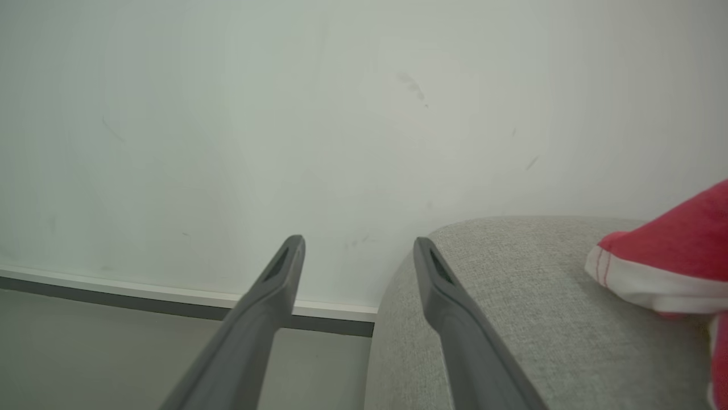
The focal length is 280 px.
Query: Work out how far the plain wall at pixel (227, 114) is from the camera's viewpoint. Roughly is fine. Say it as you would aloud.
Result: three hundred forty millimetres
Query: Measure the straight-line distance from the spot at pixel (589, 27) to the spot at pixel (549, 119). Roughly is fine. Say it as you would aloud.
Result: ninety-six millimetres
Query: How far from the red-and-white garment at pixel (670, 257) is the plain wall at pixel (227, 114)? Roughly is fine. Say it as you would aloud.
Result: three hundred ninety-five millimetres
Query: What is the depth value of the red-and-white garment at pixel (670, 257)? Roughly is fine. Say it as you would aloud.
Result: one hundred six millimetres
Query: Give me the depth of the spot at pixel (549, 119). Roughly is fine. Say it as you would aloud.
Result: three hundred sixteen millimetres
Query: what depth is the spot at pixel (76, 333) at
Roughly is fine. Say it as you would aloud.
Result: four hundred eighty-one millimetres
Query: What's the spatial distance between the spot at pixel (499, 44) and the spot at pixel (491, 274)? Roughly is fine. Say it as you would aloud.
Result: two hundred forty-six millimetres
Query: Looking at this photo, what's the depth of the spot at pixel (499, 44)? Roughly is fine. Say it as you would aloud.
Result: two hundred eighty-four millimetres
